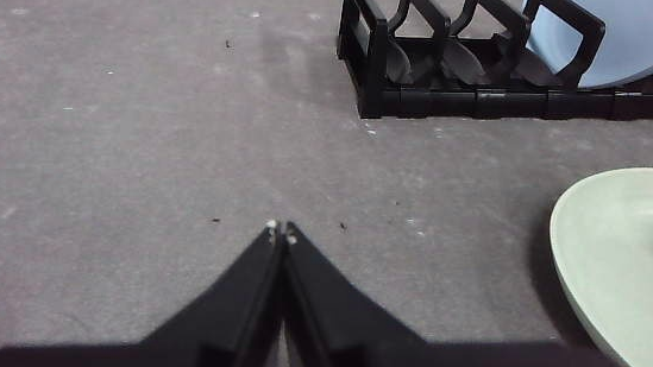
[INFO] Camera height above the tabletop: 21 cm
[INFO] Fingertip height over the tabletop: 12 cm
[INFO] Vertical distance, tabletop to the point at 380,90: 2 cm
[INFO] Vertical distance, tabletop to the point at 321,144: 0 cm
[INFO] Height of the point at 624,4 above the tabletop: 7 cm
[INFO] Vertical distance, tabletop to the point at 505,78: 2 cm
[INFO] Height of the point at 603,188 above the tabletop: 2 cm
